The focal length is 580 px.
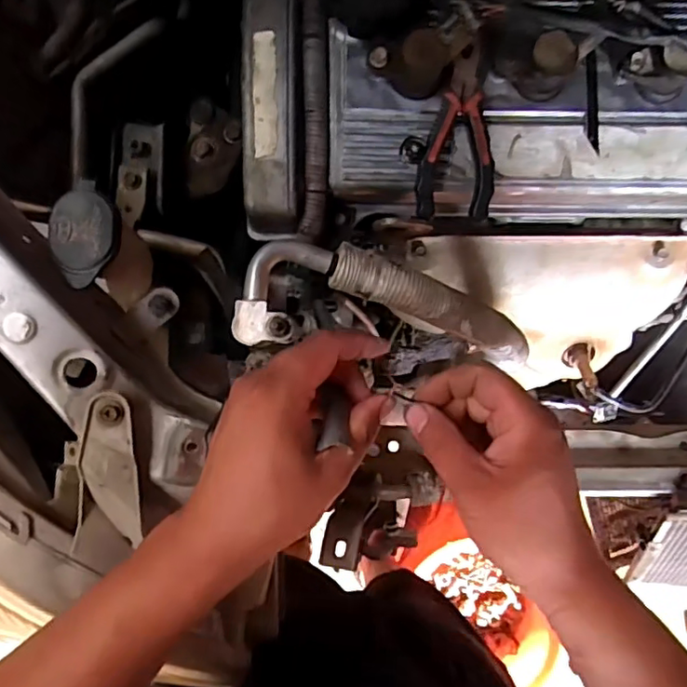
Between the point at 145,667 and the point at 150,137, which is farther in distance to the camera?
the point at 150,137

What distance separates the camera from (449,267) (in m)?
0.527

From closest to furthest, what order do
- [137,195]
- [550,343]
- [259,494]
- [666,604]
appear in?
1. [259,494]
2. [137,195]
3. [550,343]
4. [666,604]

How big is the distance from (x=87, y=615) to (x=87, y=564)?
68 mm

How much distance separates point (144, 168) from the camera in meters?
0.492

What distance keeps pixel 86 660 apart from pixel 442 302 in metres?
0.291

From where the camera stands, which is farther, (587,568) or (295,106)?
(295,106)

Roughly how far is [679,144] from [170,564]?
439 mm

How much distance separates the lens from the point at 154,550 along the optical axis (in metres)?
0.320

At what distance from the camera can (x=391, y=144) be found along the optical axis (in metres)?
0.418

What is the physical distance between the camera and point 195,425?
0.365 meters

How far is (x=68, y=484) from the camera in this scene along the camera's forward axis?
367 mm

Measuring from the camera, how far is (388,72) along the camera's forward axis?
1.290 ft

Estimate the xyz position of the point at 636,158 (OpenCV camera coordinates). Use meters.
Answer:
(0.214, -0.135, 0.423)

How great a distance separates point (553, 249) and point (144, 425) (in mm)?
382

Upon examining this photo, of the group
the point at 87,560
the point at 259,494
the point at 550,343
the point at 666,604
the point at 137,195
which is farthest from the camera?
the point at 666,604

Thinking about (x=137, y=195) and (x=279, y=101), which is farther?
(x=137, y=195)

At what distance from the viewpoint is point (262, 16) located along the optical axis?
0.396m

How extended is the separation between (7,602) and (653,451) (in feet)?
2.701

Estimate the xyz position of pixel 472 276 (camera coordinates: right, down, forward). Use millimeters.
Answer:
(119, -62, 532)

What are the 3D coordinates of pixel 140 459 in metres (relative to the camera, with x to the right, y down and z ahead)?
(-0.125, 0.071, 0.354)

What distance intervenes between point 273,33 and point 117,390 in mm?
260

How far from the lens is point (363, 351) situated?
351mm
